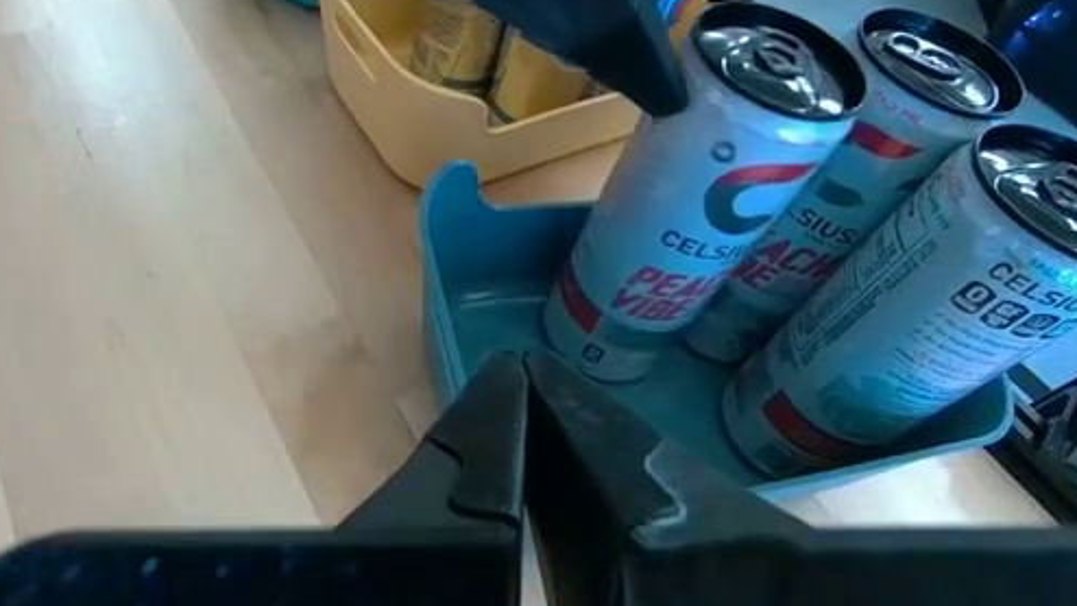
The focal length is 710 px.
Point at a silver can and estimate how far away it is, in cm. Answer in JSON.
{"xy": [1014, 249], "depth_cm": 19.0}
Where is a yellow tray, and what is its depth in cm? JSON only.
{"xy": [424, 123], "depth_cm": 32.1}
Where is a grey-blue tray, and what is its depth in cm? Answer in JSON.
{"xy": [495, 249], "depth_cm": 31.0}
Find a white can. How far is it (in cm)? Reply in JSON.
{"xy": [942, 79], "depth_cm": 22.4}
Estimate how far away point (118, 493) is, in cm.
25.4
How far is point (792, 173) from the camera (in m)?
0.215
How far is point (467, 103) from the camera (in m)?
0.303
